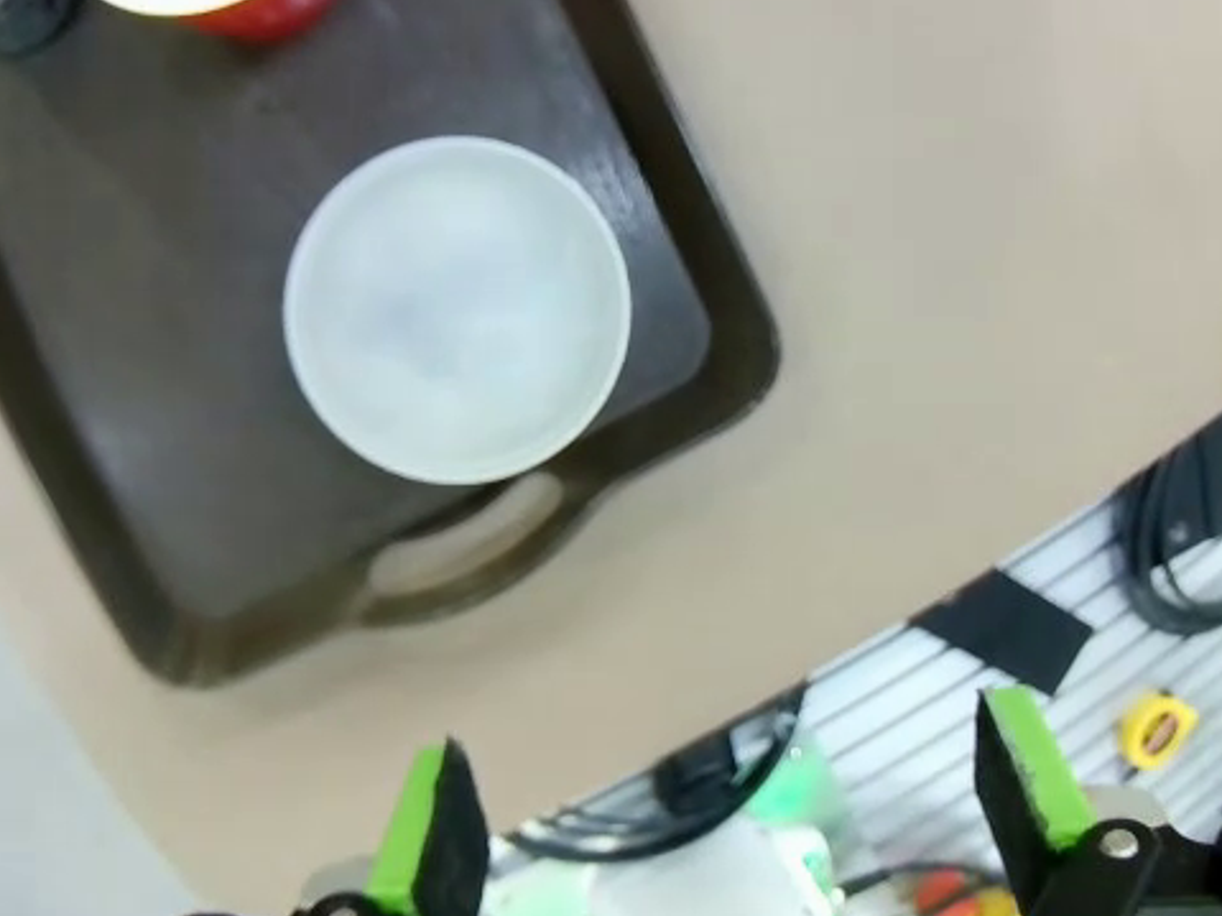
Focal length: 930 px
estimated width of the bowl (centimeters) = 11.5
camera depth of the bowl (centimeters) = 31.8
